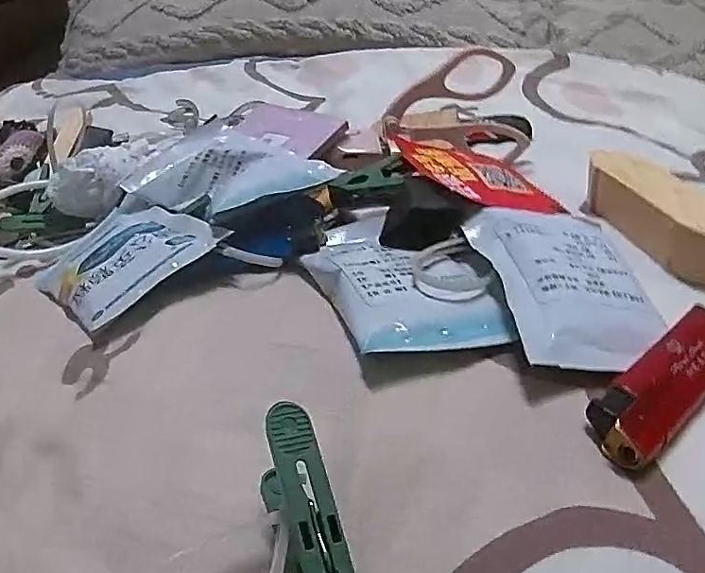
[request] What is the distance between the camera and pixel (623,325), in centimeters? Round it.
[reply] around 18 centimeters
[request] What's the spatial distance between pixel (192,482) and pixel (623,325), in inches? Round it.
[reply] around 6 inches
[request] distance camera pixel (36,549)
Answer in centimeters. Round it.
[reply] around 12 centimeters
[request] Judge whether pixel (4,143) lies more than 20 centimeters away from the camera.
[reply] yes
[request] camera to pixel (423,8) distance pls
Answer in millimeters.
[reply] around 656 millimeters
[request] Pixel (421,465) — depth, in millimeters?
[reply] around 143 millimeters
